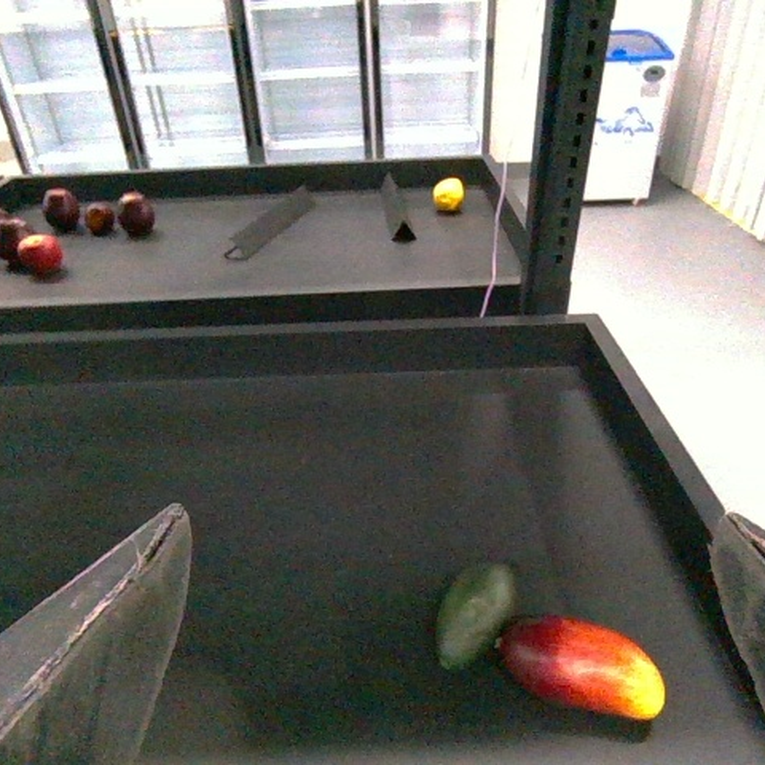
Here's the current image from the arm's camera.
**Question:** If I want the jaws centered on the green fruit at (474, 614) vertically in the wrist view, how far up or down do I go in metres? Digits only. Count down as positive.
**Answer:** +0.330

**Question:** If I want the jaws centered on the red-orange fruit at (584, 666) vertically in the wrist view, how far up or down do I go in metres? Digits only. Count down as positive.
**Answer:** +0.331

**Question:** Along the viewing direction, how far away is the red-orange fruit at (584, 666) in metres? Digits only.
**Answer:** 0.455

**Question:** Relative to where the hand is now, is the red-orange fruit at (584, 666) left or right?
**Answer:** right

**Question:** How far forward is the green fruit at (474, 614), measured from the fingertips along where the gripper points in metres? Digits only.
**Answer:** 0.265

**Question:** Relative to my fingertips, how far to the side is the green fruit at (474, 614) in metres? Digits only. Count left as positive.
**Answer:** -0.050

